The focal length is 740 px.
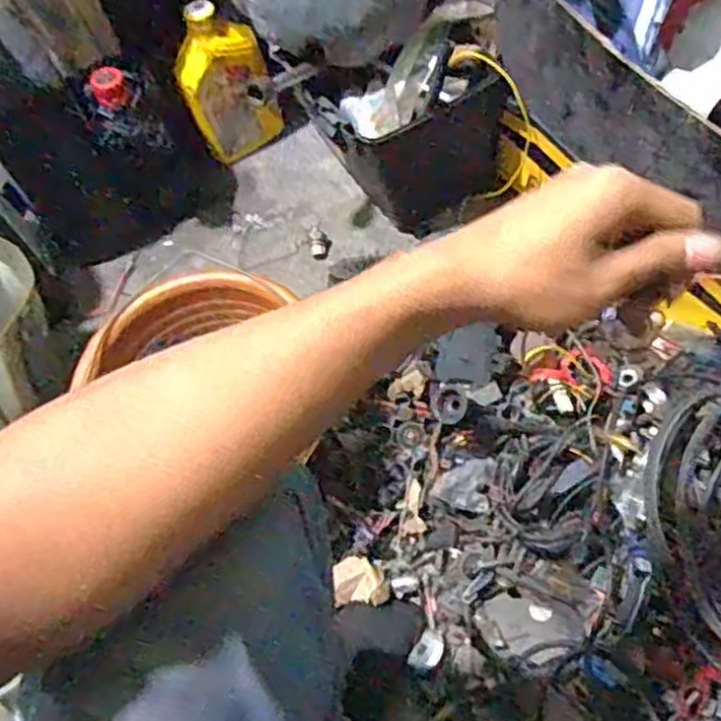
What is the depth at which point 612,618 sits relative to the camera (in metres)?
0.699

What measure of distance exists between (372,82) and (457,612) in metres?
0.620

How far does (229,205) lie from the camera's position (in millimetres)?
1113

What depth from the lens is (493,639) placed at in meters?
0.741

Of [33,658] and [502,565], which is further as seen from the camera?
[502,565]

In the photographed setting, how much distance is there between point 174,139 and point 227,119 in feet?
0.254

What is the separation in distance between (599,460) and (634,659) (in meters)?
0.189

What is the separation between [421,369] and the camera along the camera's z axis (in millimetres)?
813

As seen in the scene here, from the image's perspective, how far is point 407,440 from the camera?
821 millimetres

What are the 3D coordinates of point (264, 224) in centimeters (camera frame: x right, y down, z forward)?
(-13.1, -19.3, 106.1)

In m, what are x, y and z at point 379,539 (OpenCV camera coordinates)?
(0.023, 0.190, 0.800)

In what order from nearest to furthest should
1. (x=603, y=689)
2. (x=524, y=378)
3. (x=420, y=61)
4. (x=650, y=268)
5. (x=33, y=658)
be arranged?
(x=33, y=658) < (x=650, y=268) < (x=603, y=689) < (x=524, y=378) < (x=420, y=61)

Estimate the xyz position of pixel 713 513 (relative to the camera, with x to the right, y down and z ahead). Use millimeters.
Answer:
(345, 150, 690)

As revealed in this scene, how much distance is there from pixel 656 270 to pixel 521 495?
0.440 meters

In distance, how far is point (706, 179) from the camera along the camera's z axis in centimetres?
66.2

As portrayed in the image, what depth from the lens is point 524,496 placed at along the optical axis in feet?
2.406

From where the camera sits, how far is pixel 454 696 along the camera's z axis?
72.8 cm

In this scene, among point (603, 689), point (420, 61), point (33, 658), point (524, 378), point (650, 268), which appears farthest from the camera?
point (420, 61)

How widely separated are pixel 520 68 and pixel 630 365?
368 millimetres

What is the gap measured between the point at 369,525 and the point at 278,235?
0.448 metres

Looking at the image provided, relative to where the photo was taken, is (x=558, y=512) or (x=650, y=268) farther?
(x=558, y=512)

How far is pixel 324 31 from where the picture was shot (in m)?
0.840
